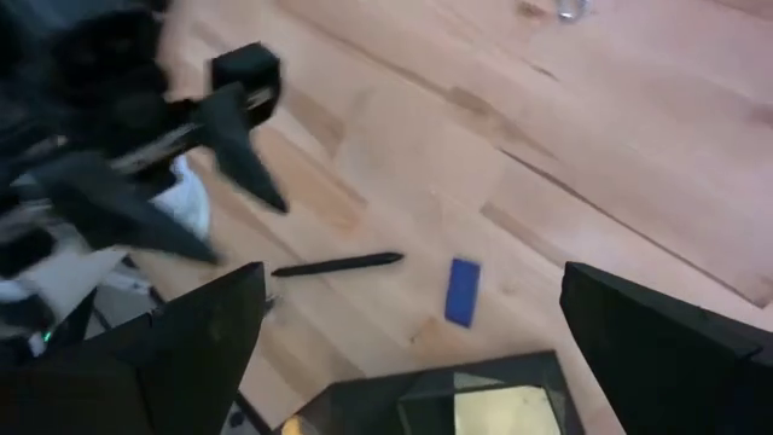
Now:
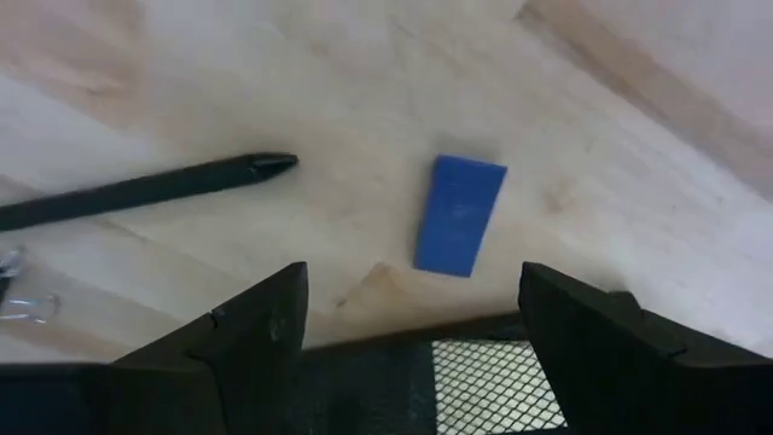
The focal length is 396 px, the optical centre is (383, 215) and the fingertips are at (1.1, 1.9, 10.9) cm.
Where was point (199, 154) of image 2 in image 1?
[370, 250]
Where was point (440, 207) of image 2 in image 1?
[455, 285]
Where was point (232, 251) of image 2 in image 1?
[369, 300]
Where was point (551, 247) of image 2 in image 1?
[507, 314]
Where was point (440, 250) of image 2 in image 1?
[456, 309]
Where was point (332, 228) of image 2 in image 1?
[413, 294]
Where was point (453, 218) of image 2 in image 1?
[460, 290]
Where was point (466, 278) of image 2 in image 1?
[468, 329]
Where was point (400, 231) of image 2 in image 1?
[440, 298]
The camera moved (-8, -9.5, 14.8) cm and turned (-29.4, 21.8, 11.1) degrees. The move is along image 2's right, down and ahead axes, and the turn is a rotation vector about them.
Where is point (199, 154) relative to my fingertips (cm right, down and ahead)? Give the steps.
Same point in image 1: (370, 250)
Lens distortion: small
Without the rotation = (370, 250) rotated by (29.4, -21.8, -11.1) degrees = (183, 47)
Shift in y = 47 - 154 = -107 px
Pixels from centre = 47 - 215 = -168 px
Depth = (focal length · move down - pixels from centre · move ahead) / shift = (396 · (-9.5) - (-168) · 14.8) / (-107) = (-3762 - (-2486.4)) / (-107) = -1275.6 / (-107) = 11.9 cm
Right of the camera = (x - centre x) · depth / focal length = (199 - 383) · 11.9 / 396 = -5.5 cm
Down from the camera = (y - centre y) · depth / focal length = (154 - 215) · 11.9 / 396 = -1.8 cm
Offset = (right, down, depth) - fingertips = (-5.5, -1.8, 11.9) - (1.1, 1.9, 10.9) = (-6.6, -3.7, 1.0) cm
Between the fingers? no
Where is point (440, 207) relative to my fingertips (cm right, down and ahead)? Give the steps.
Same point in image 1: (455, 285)
Lens distortion: small
Without the rotation = (455, 285) rotated by (29.4, -21.8, -11.1) degrees = (291, 74)
Shift in x = 291 - 440 = -149 px
Pixels from centre = 291 - 383 = -92 px
Depth = (focal length · move right - pixels from centre · move ahead) / shift = (396 · (-8) - (-92) · 14.8) / (-149) = (-3168 - (-1361.6)) / (-149) = -1806.4 / (-149) = 12.1 cm
Right of the camera = (x - centre x) · depth / focal length = (440 - 383) · 12.1 / 396 = 1.7 cm
Down from the camera = (y - centre y) · depth / focal length = (207 - 215) · 12.1 / 396 = -0.2 cm
Offset = (right, down, depth) - fingertips = (1.7, -0.2, 12.1) - (1.1, 1.9, 10.9) = (0.6, -2.1, 1.2) cm
Between the fingers? no
